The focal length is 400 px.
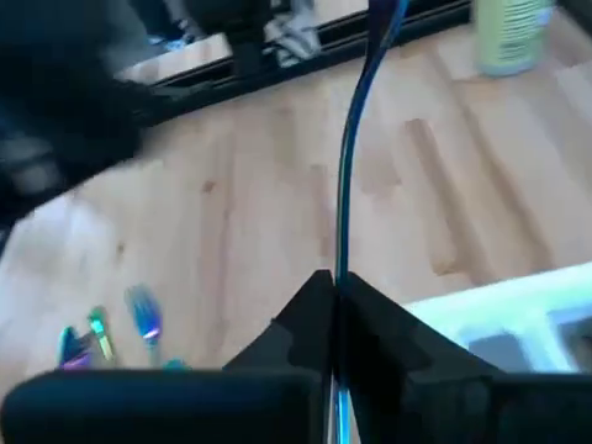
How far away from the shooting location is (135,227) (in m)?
0.462

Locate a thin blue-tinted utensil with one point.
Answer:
(347, 160)

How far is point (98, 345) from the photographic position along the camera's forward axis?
0.381 m

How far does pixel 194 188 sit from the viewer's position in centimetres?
46.9

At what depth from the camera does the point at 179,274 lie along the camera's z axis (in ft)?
1.319

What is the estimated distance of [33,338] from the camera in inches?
16.25

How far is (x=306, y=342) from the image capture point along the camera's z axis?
0.218ft

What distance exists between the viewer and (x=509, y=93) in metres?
0.404

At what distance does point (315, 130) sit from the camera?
461 mm

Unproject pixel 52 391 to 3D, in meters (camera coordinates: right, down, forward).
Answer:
(-0.021, 0.015, 0.035)

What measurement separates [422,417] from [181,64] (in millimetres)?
661

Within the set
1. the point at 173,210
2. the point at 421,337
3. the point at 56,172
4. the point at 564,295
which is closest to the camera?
the point at 421,337

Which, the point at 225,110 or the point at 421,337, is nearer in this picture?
the point at 421,337

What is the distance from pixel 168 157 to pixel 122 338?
9.37 inches

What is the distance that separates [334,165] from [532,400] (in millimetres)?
394

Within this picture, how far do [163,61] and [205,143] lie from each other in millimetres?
237

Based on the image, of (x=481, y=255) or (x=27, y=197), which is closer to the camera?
(x=27, y=197)

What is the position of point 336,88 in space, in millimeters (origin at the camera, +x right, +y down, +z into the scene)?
(50, -166, 494)
